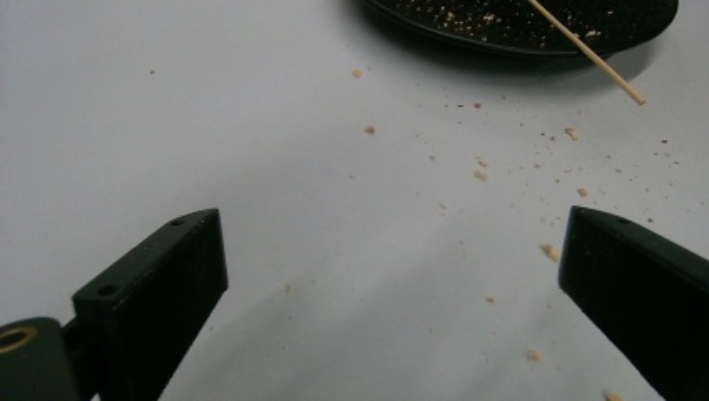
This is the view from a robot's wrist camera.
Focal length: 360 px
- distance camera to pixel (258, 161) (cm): 15.7
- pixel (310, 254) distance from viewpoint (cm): 13.3
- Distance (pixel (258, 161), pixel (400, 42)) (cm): 11.7
